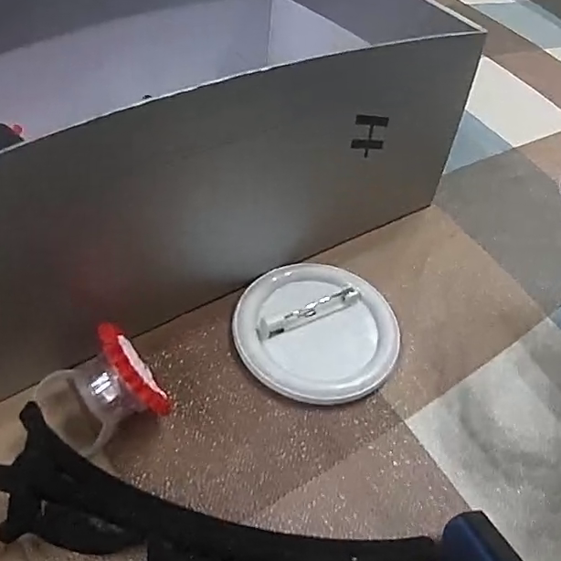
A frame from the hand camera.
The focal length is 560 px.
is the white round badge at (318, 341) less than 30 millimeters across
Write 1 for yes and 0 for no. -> 0
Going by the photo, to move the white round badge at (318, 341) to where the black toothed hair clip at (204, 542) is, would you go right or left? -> left
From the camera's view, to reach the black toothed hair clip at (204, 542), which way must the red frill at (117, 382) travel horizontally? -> right
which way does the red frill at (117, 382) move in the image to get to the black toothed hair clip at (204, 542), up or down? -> down
